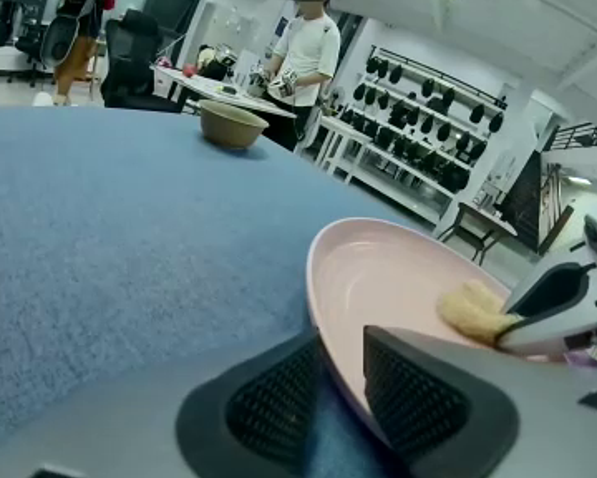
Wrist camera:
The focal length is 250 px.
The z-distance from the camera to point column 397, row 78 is 104 in.
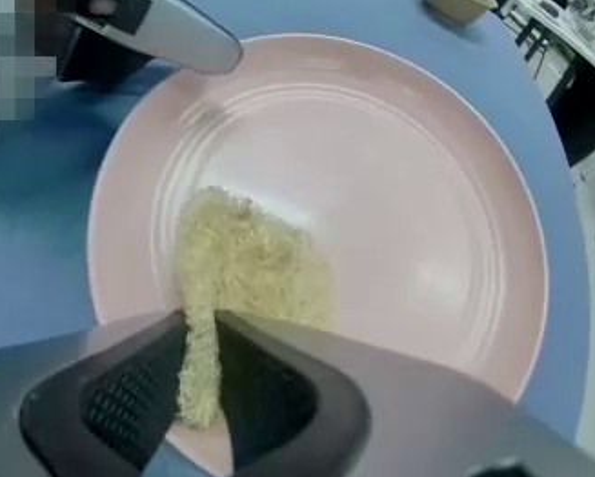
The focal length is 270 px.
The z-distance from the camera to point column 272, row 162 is 6 in.
